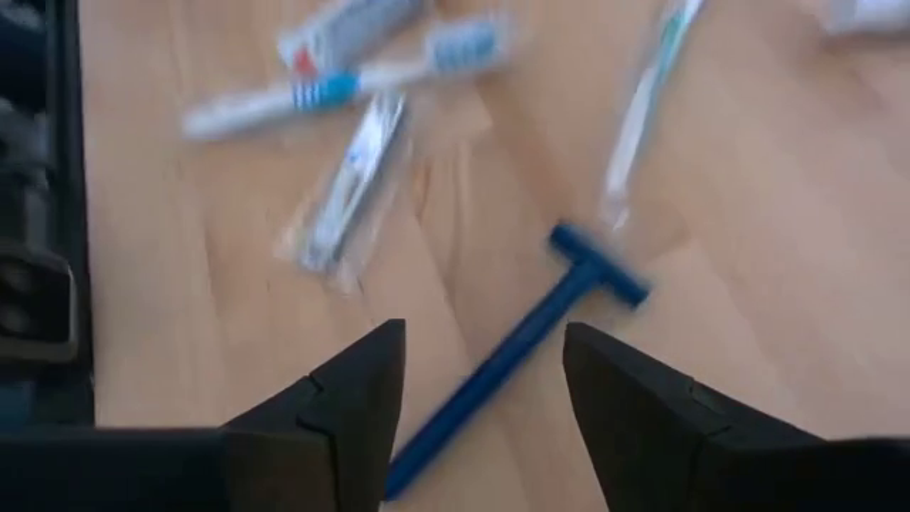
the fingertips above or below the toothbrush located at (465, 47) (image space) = Below
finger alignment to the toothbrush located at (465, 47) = Left: 0.4 cm, up: 7.1 cm
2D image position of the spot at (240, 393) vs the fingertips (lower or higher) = Lower
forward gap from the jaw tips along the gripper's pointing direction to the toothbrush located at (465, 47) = 12.1 cm
